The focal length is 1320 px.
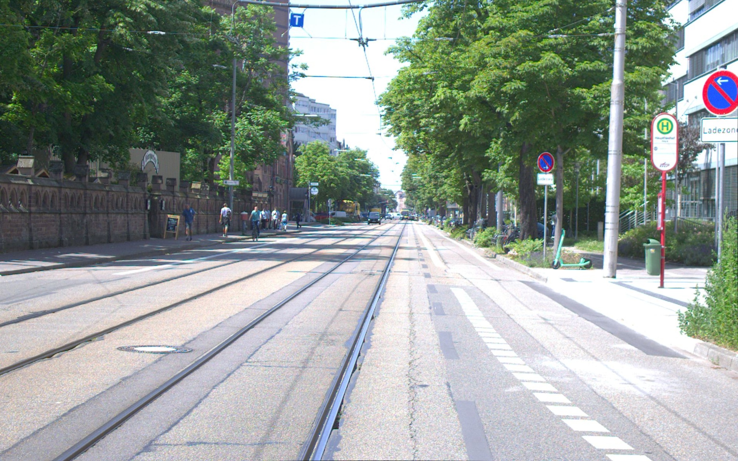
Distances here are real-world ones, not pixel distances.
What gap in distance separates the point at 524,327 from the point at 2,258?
63.1 feet

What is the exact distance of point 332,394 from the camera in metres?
11.0

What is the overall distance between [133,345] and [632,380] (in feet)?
18.0

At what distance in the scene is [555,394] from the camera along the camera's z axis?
11.5 m

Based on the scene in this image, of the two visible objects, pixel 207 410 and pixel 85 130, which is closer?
pixel 207 410

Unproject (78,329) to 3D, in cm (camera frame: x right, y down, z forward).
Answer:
(-357, 128, 1631)

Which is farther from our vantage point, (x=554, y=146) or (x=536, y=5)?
(x=554, y=146)

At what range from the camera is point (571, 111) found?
3974cm

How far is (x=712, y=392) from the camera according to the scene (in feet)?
40.4

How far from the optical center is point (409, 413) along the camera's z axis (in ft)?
33.4

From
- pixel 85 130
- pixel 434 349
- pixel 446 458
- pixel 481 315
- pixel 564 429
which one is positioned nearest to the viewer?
pixel 446 458

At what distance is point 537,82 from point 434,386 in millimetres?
27595

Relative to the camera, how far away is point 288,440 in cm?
882

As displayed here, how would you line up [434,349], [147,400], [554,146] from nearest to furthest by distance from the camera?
[147,400], [434,349], [554,146]

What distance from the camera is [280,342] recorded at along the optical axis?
15.4 m

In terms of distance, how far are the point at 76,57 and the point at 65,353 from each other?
4459cm

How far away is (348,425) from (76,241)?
1397 inches

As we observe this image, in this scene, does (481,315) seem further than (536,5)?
No

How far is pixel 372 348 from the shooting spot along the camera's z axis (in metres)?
15.1

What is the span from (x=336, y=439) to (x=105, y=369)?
400 centimetres

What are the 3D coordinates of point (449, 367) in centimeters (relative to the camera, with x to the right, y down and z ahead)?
(82, 141, 1316)

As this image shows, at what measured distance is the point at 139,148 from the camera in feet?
210

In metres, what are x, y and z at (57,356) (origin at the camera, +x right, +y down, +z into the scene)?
(-3.16, 1.33, 13.48)
